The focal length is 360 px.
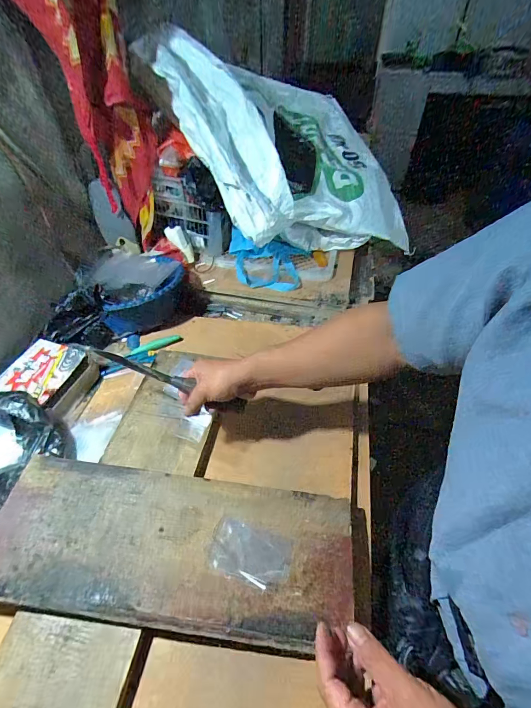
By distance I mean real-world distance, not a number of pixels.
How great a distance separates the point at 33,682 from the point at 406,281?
24.34 inches

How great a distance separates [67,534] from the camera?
48.0 centimetres

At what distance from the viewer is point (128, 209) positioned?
869 millimetres

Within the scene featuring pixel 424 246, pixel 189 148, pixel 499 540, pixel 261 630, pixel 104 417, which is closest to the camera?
pixel 499 540

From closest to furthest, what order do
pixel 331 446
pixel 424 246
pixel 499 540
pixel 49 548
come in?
pixel 499 540 → pixel 49 548 → pixel 331 446 → pixel 424 246

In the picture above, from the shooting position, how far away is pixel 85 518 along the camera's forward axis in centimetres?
49.4

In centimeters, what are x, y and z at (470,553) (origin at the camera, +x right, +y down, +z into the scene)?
(16.2, 15.8, 28.3)

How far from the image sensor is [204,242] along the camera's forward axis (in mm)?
972

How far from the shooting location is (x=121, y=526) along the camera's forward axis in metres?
0.487

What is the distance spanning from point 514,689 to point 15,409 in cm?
69.5

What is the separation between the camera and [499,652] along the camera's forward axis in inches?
10.07

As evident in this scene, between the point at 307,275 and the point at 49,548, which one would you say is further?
the point at 307,275

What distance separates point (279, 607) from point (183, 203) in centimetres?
85.9

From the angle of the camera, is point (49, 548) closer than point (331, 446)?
Yes

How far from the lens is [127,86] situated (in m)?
0.707

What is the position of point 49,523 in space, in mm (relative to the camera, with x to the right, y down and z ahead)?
(-294, 232, 489)

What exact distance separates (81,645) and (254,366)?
39.4 centimetres

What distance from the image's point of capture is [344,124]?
1044 mm

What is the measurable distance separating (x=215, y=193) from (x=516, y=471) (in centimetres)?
81.4

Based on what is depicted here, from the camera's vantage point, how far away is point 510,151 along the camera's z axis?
86.8cm

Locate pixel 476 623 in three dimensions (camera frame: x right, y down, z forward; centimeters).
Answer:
(16.2, 20.8, 27.6)

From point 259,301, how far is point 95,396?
1.398 ft

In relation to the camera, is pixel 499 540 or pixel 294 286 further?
pixel 294 286
